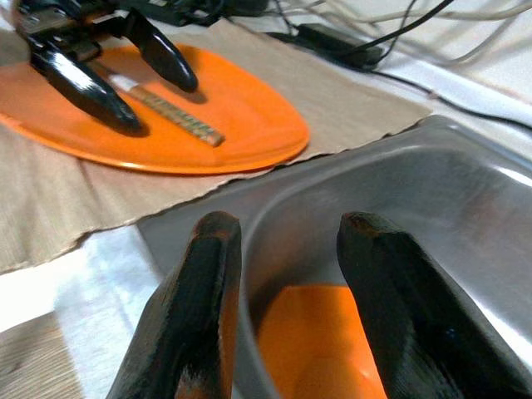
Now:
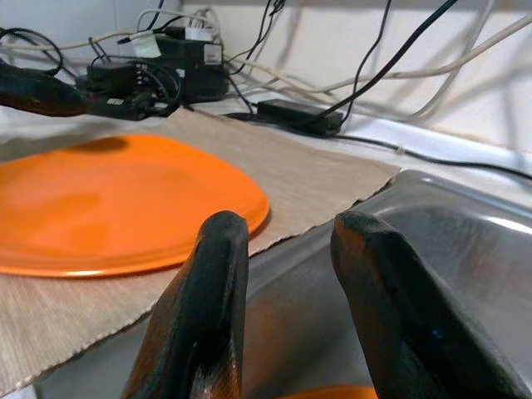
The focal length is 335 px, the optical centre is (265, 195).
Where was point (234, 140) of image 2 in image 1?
[274, 61]
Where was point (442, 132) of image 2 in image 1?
[479, 82]
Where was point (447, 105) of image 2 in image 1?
[491, 56]
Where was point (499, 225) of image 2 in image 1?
[509, 177]
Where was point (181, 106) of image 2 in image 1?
[222, 17]
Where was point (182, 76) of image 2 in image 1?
out of view
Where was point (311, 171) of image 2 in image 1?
[346, 102]
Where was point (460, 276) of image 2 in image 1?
[462, 217]
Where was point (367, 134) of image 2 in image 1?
[404, 74]
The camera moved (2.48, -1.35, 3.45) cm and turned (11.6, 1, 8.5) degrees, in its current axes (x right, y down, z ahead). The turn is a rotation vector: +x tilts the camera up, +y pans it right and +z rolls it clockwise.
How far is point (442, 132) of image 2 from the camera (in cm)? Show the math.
In image 1: (479, 82)
Lens distortion: small
With the camera's turn undone = (479, 82) rotated by (-11.6, -1, -8.5) degrees = (447, 127)
Shift in x = 447 − 442 = 5 px, too small to triangulate
Estimated depth ≈ 43.2 cm
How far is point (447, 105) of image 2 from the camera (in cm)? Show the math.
In image 1: (491, 56)
Lens distortion: small
With the camera's turn undone = (491, 56) rotated by (-11.6, -1, -8.5) degrees = (451, 103)
Shift in x = 451 − 447 = 4 px, too small to triangulate
Estimated depth ≈ 41.9 cm
